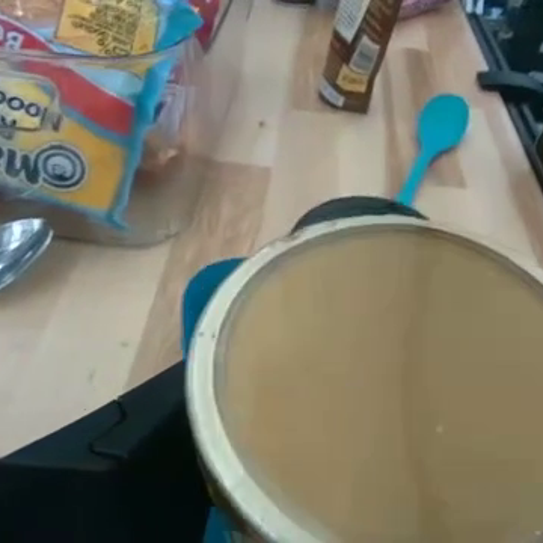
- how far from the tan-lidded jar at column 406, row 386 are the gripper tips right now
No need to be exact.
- roughly 4 cm
